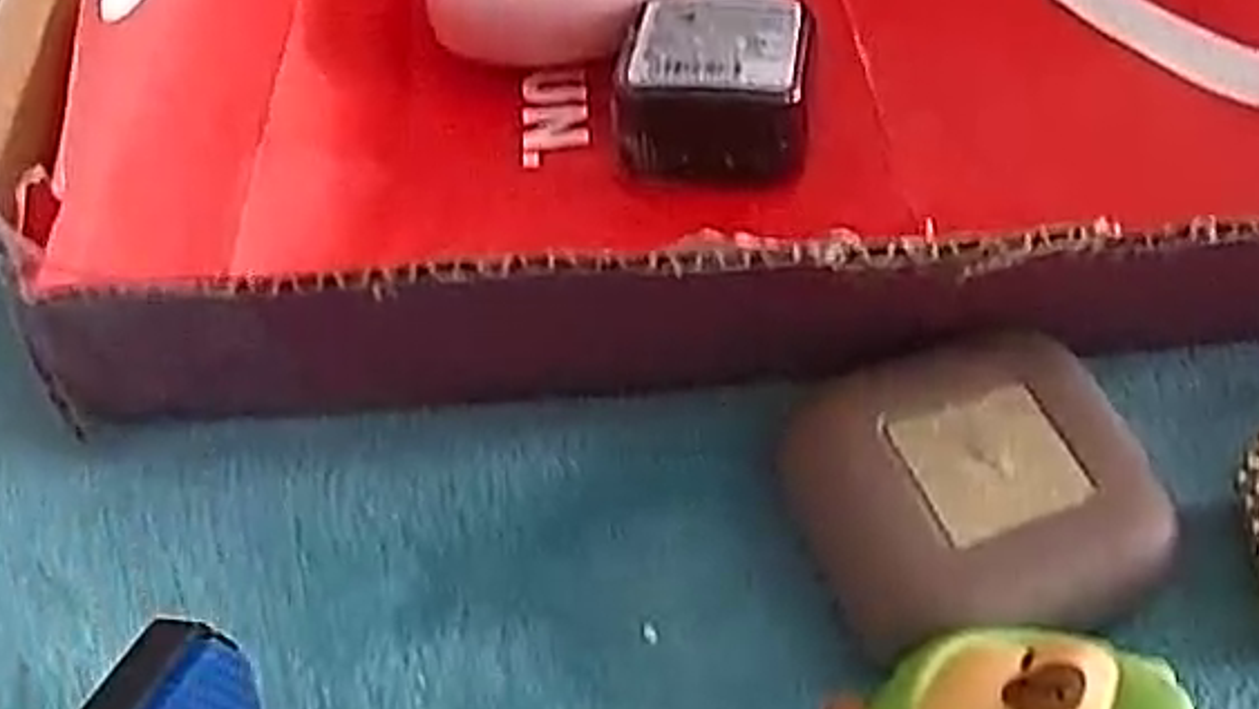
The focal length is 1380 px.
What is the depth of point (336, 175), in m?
0.238
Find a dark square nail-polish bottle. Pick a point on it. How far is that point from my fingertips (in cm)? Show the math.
Where the fingertips would meet: pixel (811, 608), depth ≈ 13.1 cm
Dark square nail-polish bottle: pixel (710, 74), depth ≈ 24.0 cm
Forward = object depth − fingertip depth = 24.0 − 13.1 = 10.9 cm
Right of the fingertips ≈ -1.8 cm
Down from the fingertips ≈ -6.5 cm
Total distance = √(forward² + right² + down²) = √(10.9² + (-1.8)² + (-6.5)²) = 12.8 cm
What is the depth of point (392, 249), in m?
0.230
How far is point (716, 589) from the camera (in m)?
0.190
